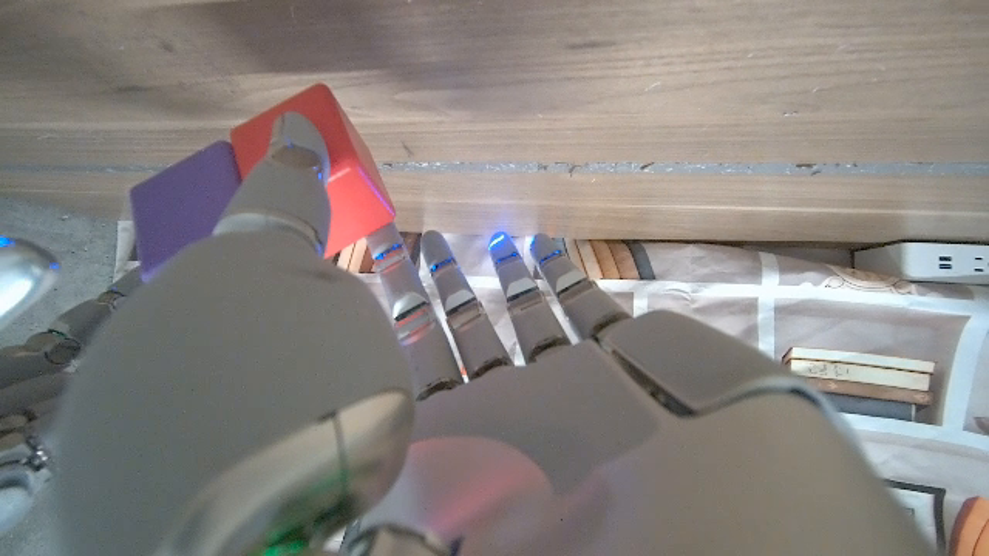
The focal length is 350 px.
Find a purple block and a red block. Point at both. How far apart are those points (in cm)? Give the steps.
Purple block: at (176, 201), depth: about 11.6 cm
Red block: at (334, 147), depth: about 11.7 cm
Gap across the image: about 5.5 cm
Depth gap = 11.7 - 11.6 = 0.1 cm
Total distance = sqrt(gap across the image^2 + depth gap^2) = sqrt(5.5^2 + 0.1^2) = 5.5 cm
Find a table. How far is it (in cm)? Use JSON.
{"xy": [620, 93], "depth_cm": 19.2}
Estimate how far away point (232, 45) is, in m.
0.180
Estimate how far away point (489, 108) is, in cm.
21.6
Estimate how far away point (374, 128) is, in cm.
25.3
